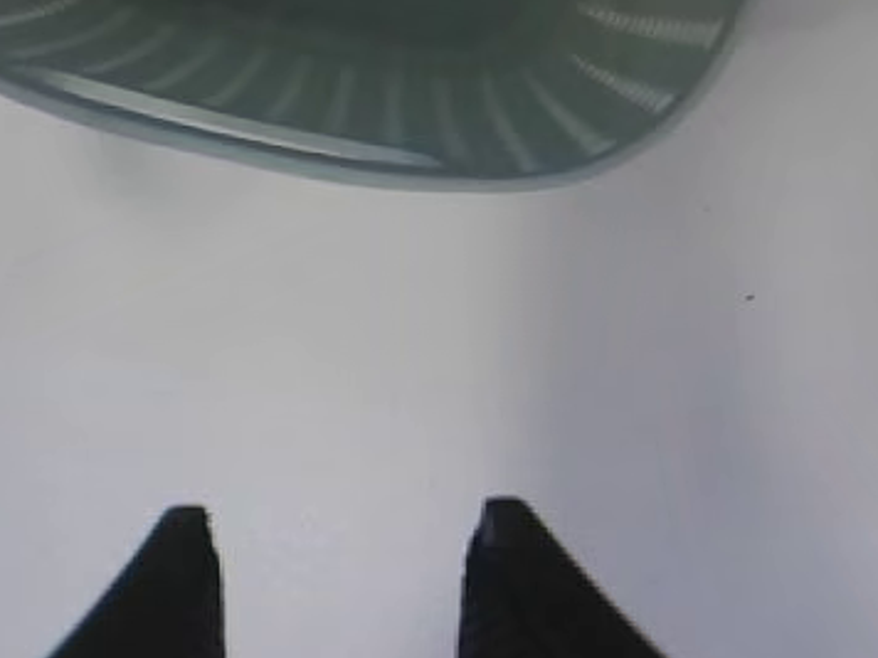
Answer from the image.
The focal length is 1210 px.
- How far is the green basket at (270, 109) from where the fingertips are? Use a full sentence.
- Measured from the fingertips, the green basket at (270, 109) is 11.1 cm away.
